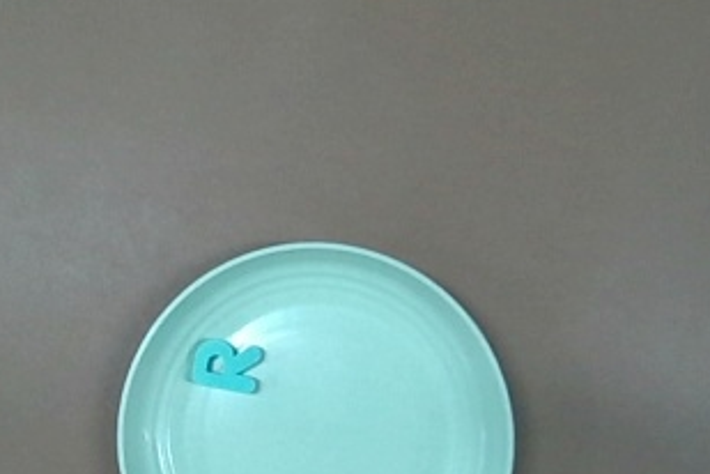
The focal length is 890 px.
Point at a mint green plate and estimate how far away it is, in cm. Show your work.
Location: (318, 426)
Edge pixels: (118, 440), (513, 440)
Apparent span = 513 - 118 = 395 px
True span ≈ 20.0 cm
Distance = focal length × true span / apparent span = 890 × 20.0 / 395 = 45.1 cm
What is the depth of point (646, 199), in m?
0.464
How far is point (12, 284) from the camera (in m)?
0.486
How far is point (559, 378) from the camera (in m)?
0.468
